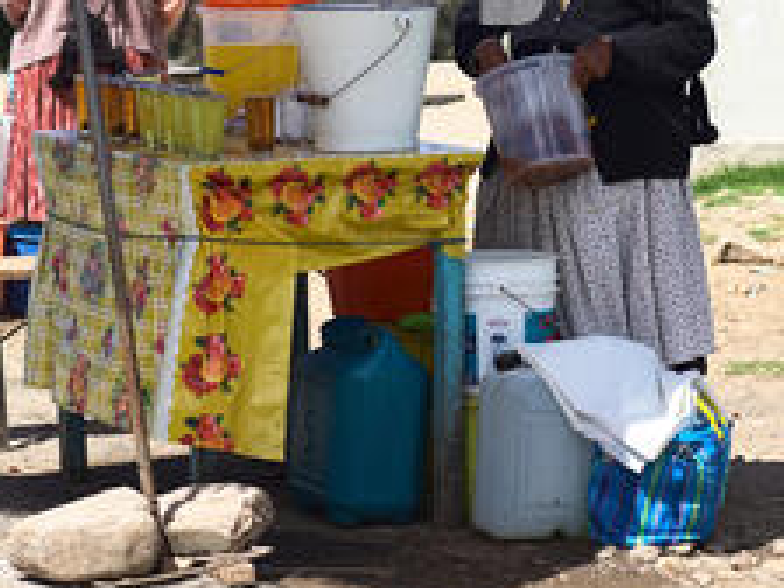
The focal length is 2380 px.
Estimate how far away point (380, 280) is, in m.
6.598
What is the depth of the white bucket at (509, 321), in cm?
609.8
